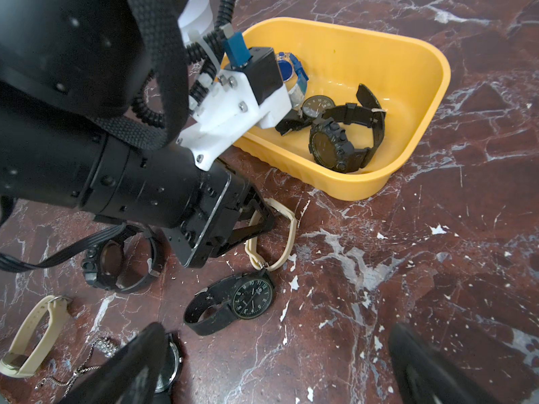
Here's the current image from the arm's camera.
Dragging a cursor across the photo from the left edge to the right edge, which would it pass first, the black-strapped watch near (241, 295) or the black watch near (333, 150)?
the black-strapped watch
Viewed upside down, would the black watch near (333, 150) look lower in the photo than the black-strapped watch near (241, 295)?
yes
